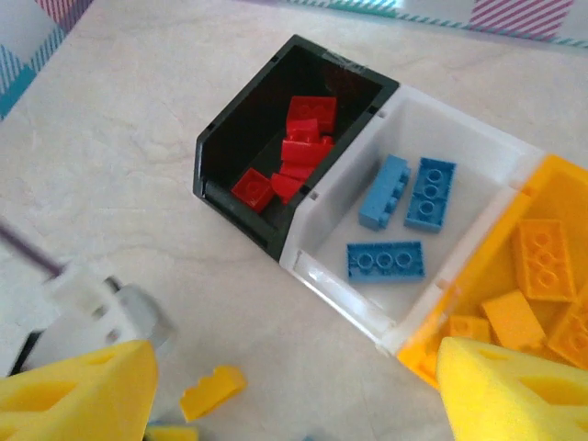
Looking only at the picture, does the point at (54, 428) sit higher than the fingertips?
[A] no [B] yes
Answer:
[A]
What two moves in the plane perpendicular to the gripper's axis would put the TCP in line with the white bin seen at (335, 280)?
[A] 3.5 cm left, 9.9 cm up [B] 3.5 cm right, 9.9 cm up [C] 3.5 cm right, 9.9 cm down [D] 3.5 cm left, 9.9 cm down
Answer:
[C]
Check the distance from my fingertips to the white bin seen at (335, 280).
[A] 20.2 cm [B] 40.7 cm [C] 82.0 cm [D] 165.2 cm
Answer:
[A]
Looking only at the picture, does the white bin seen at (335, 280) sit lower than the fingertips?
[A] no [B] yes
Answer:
[A]
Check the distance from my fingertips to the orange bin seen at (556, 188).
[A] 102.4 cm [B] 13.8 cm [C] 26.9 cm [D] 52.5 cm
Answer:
[C]
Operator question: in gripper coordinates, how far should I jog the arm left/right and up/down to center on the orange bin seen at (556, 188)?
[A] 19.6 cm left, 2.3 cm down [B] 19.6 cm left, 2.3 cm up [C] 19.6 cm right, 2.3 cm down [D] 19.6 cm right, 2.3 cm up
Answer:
[C]
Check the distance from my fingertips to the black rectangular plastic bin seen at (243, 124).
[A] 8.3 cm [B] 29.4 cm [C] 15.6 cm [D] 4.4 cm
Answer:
[B]
